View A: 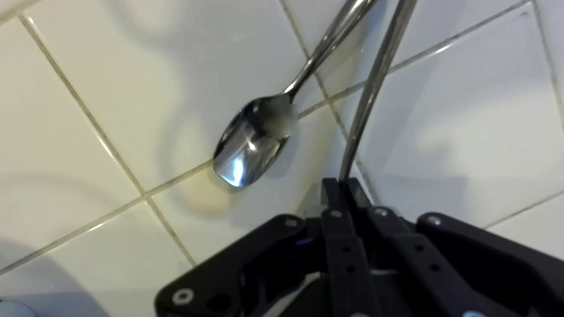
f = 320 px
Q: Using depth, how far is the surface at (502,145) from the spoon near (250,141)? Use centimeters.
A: Around 14.4 cm, point to point.
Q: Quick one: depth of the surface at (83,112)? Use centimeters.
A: Depth: 16.7 cm.
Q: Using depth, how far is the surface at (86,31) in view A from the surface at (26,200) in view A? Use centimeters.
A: It's about 9.9 cm.
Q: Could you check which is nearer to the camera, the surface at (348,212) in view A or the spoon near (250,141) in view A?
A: I'd say the surface at (348,212) in view A.
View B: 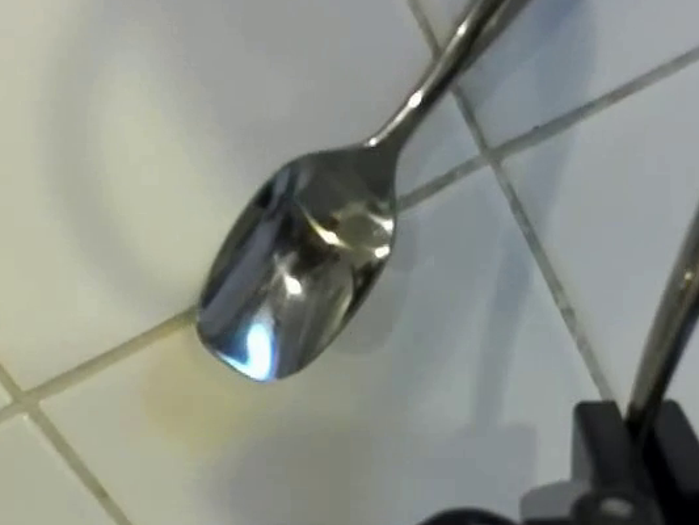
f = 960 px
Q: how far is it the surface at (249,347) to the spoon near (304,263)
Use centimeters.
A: Around 2.0 cm.
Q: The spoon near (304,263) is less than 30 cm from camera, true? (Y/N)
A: Y
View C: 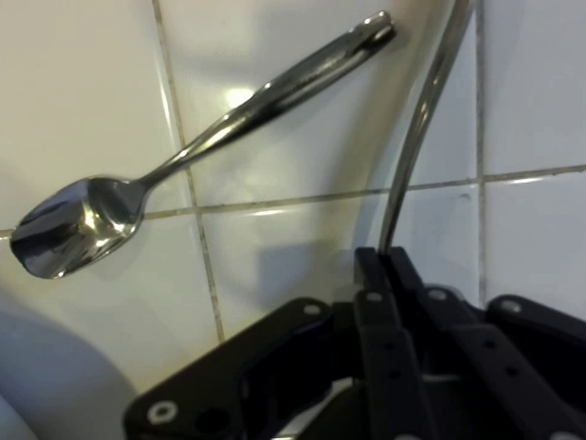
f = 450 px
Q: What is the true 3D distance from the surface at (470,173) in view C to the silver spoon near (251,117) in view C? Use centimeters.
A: roughly 8.9 cm
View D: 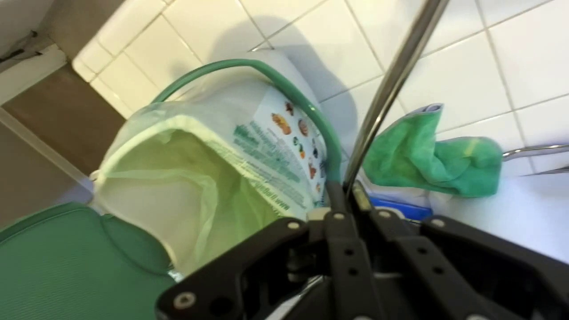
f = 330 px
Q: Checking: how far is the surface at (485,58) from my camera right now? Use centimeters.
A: The surface at (485,58) sits about 36.7 cm away.
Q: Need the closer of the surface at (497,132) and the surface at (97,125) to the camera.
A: The surface at (497,132).
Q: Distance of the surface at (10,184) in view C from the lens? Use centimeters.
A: 18.5 cm, roughly.
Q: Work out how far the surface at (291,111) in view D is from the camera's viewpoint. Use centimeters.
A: Depth: 37.3 cm.
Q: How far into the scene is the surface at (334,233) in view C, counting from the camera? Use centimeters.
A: 18.5 cm from the camera.
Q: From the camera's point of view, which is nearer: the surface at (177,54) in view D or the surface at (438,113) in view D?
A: I'd say the surface at (438,113) in view D.
